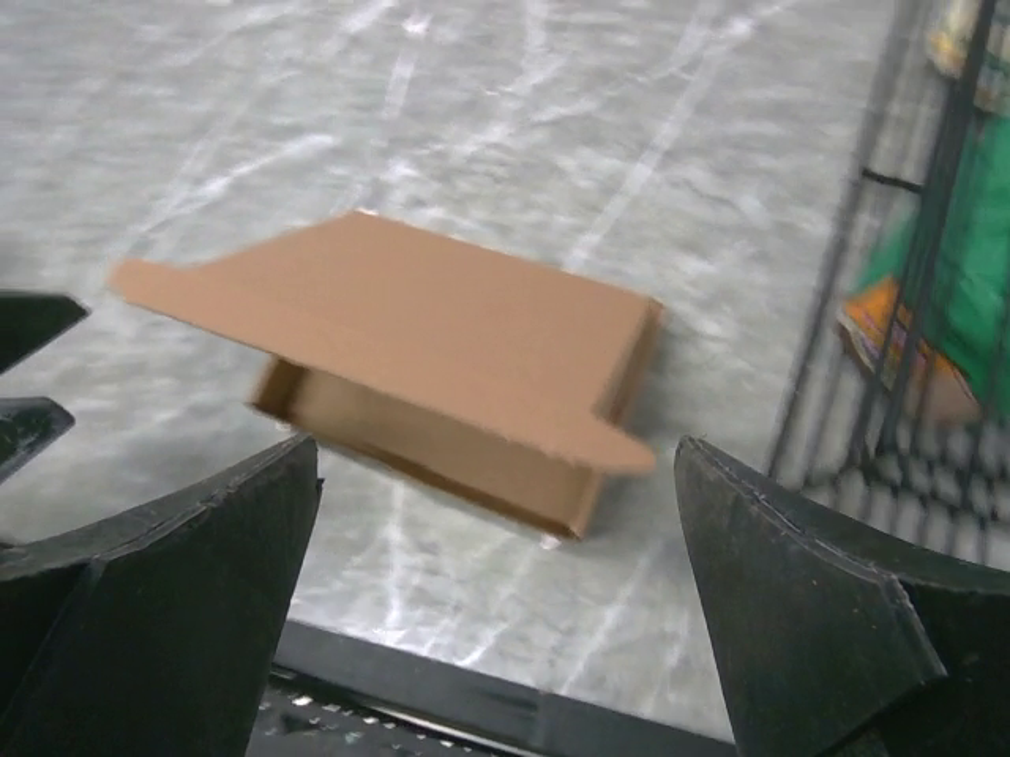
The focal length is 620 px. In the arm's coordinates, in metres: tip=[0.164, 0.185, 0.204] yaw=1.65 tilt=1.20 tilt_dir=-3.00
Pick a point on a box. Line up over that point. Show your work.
Box: at (478, 369)
Where the gripper would land: (570, 521)
Gap right in the image ≈ -0.024 m
Gap up in the image ≈ 0.050 m
Image right, in the arm's axes = (cos(yaw), sin(yaw)) = (cos(1.65), sin(1.65)) = (-0.079, 0.997)
Image up, in the arm's axes = (-sin(yaw), cos(yaw)) = (-0.997, -0.079)
Move = gap right * image right + gap up * image up = -0.024 * (-0.079, 0.997) + 0.050 * (-0.997, -0.079) = (-0.048, -0.028) m
New position = tip + move = (0.164, 0.185) + (-0.048, -0.028) = (0.116, 0.157) m
Length of the move = sqrt((-0.048)^2 + (-0.028)^2) = 0.056 m
Lined up before the move (within 0.02 m)? 0.056 >= 0.02, so no
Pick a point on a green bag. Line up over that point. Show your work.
Green bag: at (972, 276)
Where the gripper would land: (570, 521)
Gap right in the image ≈ 0.156 m
Gap up in the image ≈ 0.072 m
Image right, in the arm's axes = (cos(yaw), sin(yaw)) = (cos(1.65), sin(1.65)) = (-0.079, 0.997)
Image up, in the arm's axes = (-sin(yaw), cos(yaw)) = (-0.997, -0.079)
Move = gap right * image right + gap up * image up = 0.156 * (-0.079, 0.997) + 0.072 * (-0.997, -0.079) = (-0.084, 0.150) m
New position = tip + move = (0.164, 0.185) + (-0.084, 0.150) = (0.080, 0.335) m
Length of the move = sqrt((-0.084)^2 + 0.150^2) = 0.172 m
Lined up before the move (within 0.02 m)? 0.172 >= 0.02, so no
